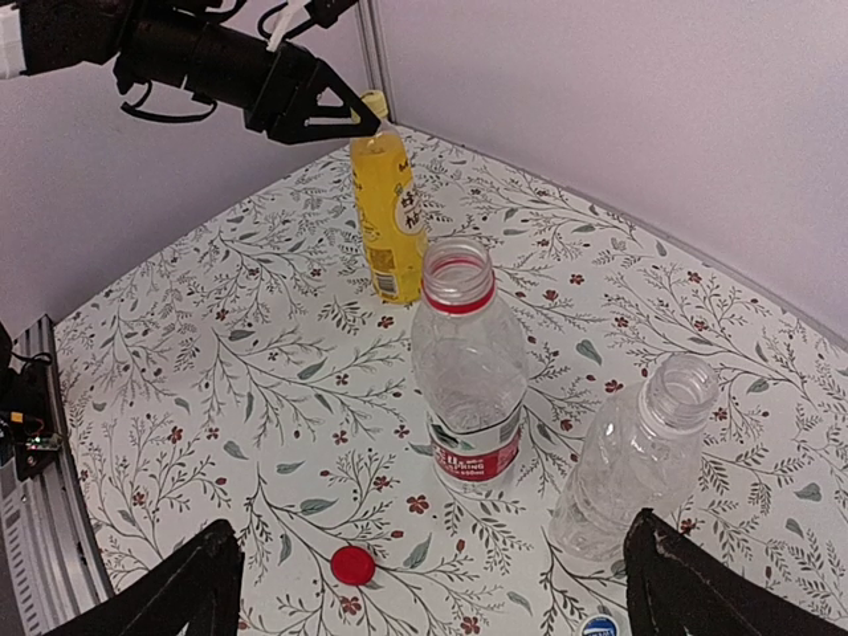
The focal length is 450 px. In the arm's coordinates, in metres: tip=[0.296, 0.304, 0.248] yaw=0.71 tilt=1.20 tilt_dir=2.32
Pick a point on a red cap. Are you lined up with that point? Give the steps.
Red cap: at (351, 563)
Where the gripper would land if lowered vertically: (471, 622)
Error right in the picture ≈ -0.086 m
Error up in the picture ≈ 0.046 m
Picture right, in the arm's axes = (cos(yaw), sin(yaw)) = (cos(0.71), sin(0.71)) = (0.758, 0.652)
Picture up, in the arm's axes = (-sin(yaw), cos(yaw)) = (-0.652, 0.758)
Move = error right * picture right + error up * picture up = -0.086 * (0.758, 0.652) + 0.046 * (-0.652, 0.758) = (-0.095, -0.021) m
New position = tip + move = (0.296, 0.304) + (-0.095, -0.021) = (0.201, 0.283) m
Distance to move = sqrt((-0.095)^2 + (-0.021)^2) = 0.097 m
Lined up (within 0.02 m)? 0.097 >= 0.02, so no
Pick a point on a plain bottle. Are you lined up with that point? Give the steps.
Plain bottle: at (640, 460)
Where the gripper would land if lowered vertically: (471, 622)
Error right in the picture ≈ 0.082 m
Error up in the picture ≈ 0.044 m
Picture right, in the arm's axes = (cos(yaw), sin(yaw)) = (cos(0.71), sin(0.71)) = (0.758, 0.652)
Picture up, in the arm's axes = (-sin(yaw), cos(yaw)) = (-0.652, 0.758)
Move = error right * picture right + error up * picture up = 0.082 * (0.758, 0.652) + 0.044 * (-0.652, 0.758) = (0.033, 0.087) m
New position = tip + move = (0.296, 0.304) + (0.033, 0.087) = (0.329, 0.391) m
Distance to move = sqrt(0.033^2 + 0.087^2) = 0.093 m
Lined up (within 0.02 m)? 0.093 >= 0.02, so no
